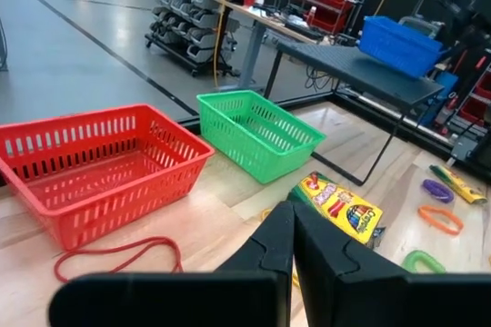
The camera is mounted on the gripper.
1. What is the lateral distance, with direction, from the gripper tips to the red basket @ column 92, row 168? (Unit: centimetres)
left: 18.8cm
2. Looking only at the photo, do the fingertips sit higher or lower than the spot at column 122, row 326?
higher
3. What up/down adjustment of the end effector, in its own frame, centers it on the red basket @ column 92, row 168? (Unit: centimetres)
down: 4.9cm
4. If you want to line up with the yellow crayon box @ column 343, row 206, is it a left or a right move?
right
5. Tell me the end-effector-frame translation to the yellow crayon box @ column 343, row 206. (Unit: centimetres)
right: 7.7cm; down: 10.2cm; forward: 20.3cm
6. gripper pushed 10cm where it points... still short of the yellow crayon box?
yes
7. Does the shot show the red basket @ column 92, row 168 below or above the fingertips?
above
